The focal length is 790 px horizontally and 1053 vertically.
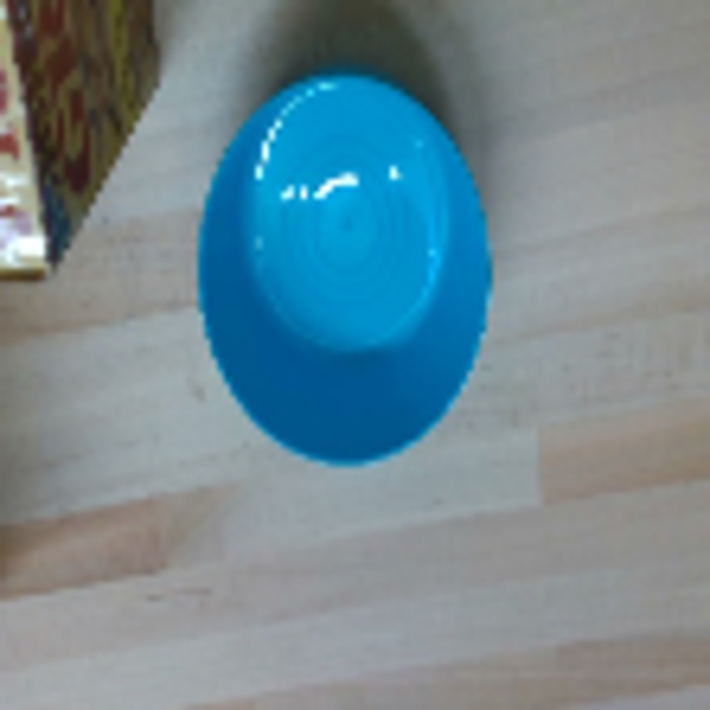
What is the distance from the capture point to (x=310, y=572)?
1.343 ft

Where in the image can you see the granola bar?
(47, 92)

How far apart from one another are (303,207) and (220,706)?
0.720 feet

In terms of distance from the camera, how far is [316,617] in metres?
0.419

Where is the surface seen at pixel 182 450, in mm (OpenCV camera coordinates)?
(-84, 35, 386)

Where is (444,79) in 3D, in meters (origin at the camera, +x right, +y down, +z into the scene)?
(0.037, -0.086, 0.329)

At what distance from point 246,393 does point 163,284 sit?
5.8cm

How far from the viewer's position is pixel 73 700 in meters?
0.437

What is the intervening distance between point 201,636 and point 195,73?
0.220m

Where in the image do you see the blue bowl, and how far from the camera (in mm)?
(342,271), 353 mm

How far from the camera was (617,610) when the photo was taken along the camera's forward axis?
0.418m

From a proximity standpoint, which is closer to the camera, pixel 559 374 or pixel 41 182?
pixel 41 182

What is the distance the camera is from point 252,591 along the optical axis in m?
0.413

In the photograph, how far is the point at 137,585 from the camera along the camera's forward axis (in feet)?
1.352

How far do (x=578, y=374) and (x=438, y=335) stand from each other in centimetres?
7.6

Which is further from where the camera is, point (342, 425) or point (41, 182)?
point (342, 425)

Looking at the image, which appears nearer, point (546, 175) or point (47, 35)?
point (47, 35)

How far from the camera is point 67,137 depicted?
0.242m

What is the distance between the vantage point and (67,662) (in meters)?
0.428
